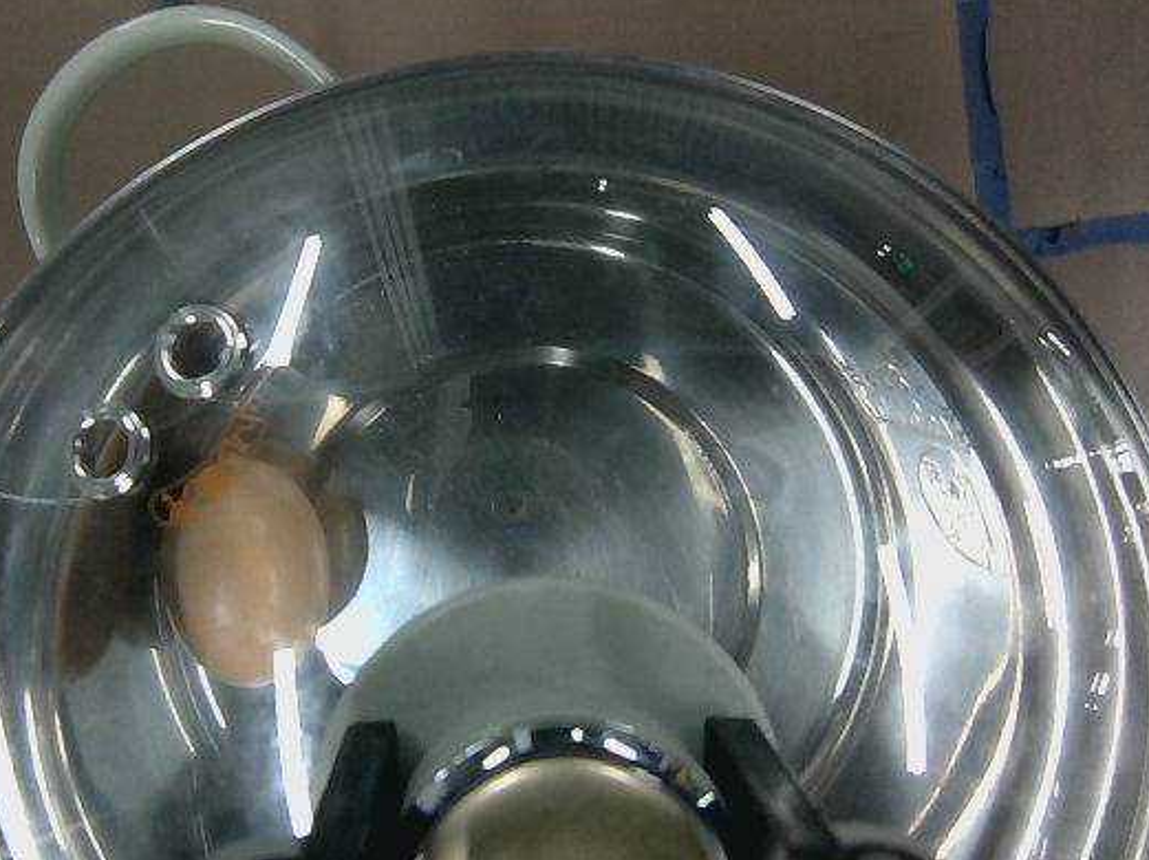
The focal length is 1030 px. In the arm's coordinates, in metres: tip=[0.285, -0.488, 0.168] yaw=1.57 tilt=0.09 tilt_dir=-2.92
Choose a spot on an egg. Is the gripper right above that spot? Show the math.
Egg: at (250, 550)
Going straight down, the gripper lands at: (547, 774)
Offset right in the picture ≈ -0.068 m
Offset up in the picture ≈ 0.021 m
Picture right, in the arm's axes = (cos(yaw), sin(yaw)) = (cos(1.57), sin(1.57)) = (0.001, 1.000)
Picture up, in the arm's axes = (-sin(yaw), cos(yaw)) = (-1.000, 0.001)
Move = offset right * picture right + offset up * picture up = -0.068 * (0.001, 1.000) + 0.021 * (-1.000, 0.001) = (-0.021, -0.068) m
New position = tip + move = (0.285, -0.488) + (-0.021, -0.068) = (0.264, -0.556) m
Length of the move = sqrt((-0.021)^2 + (-0.068)^2) = 0.071 m
Lined up (within 0.02 m)? 0.071 >= 0.02, so no
